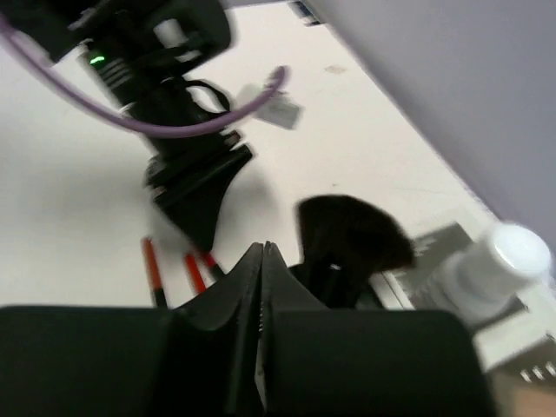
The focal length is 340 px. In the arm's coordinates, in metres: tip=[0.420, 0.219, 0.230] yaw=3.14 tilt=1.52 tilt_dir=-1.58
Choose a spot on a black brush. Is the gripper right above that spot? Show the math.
Black brush: at (352, 241)
Where the gripper would land: (250, 362)
Error right in the image ≈ 0.053 m
Error up in the image ≈ 0.030 m
Image right, in the arm's axes = (cos(yaw), sin(yaw)) = (cos(3.14), sin(3.14)) = (-1.000, 0.002)
Image up, in the arm's axes = (-sin(yaw), cos(yaw)) = (-0.002, -1.000)
Move = error right × image right + error up × image up = 0.053 × (-1.000, 0.002) + 0.030 × (-0.002, -1.000) = (-0.053, -0.030) m
Target = tip + move = (0.420, 0.219) + (-0.053, -0.030) = (0.367, 0.189) m
Distance to move = √((-0.053)² + (-0.030)²) = 0.061 m
Lined up (within 0.02 m)? 0.061 ≥ 0.02, so no
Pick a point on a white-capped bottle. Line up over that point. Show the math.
White-capped bottle: at (475, 284)
Where the gripper would land: (250, 362)
Error right in the image ≈ 0.128 m
Error up in the image ≈ 0.010 m
Image right, in the arm's axes = (cos(yaw), sin(yaw)) = (cos(3.14), sin(3.14)) = (-1.000, 0.002)
Image up, in the arm's axes = (-sin(yaw), cos(yaw)) = (-0.002, -1.000)
Move = error right × image right + error up × image up = 0.128 × (-1.000, 0.002) + 0.010 × (-0.002, -1.000) = (-0.128, -0.010) m
Target = tip + move = (0.420, 0.219) + (-0.128, -0.010) = (0.292, 0.209) m
Distance to move = √((-0.128)² + (-0.010)²) = 0.128 m
Lined up already (within 0.02 m)? 0.128 ≥ 0.02, so no
